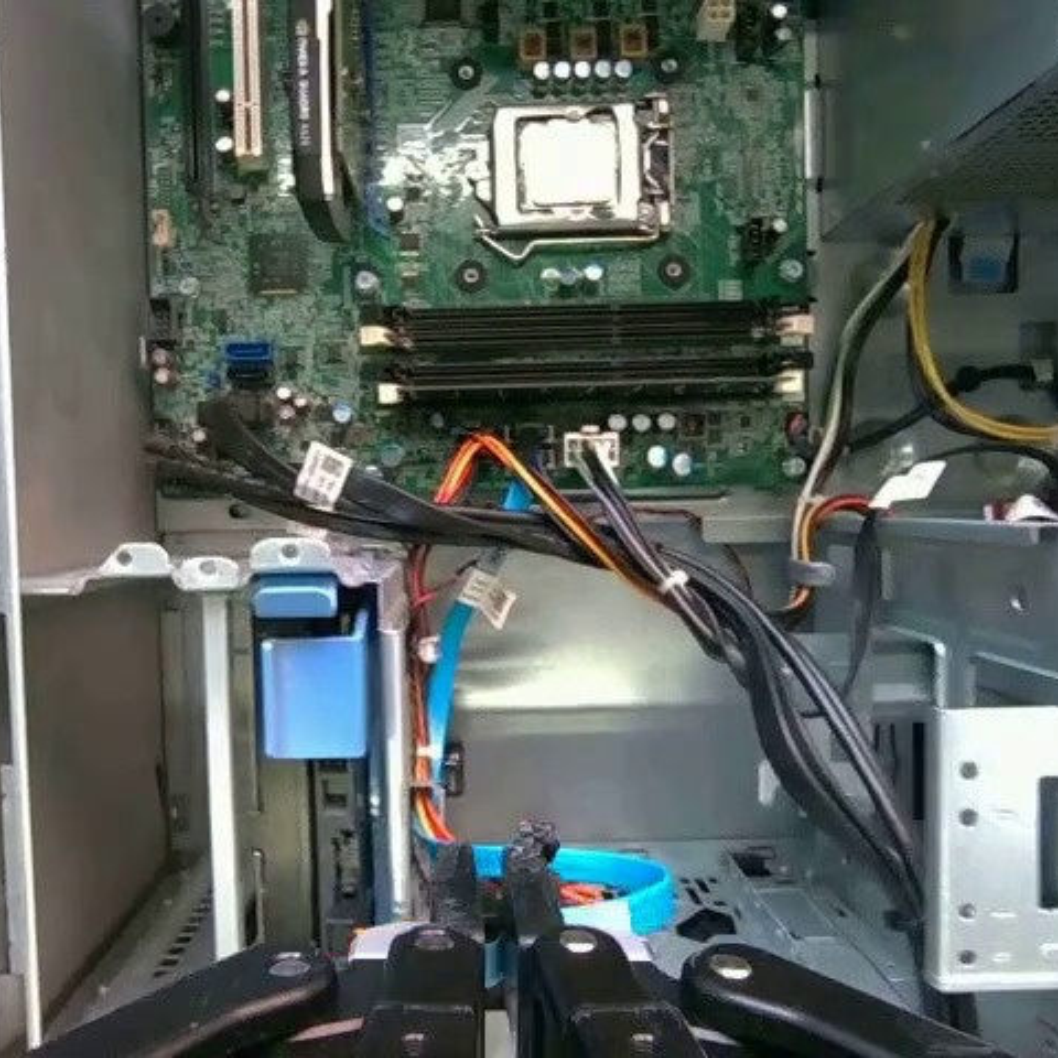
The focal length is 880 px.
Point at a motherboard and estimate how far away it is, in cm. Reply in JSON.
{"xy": [444, 219], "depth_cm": 32.1}
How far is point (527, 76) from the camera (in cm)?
31.8
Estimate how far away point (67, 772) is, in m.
0.249
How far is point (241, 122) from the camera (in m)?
0.308
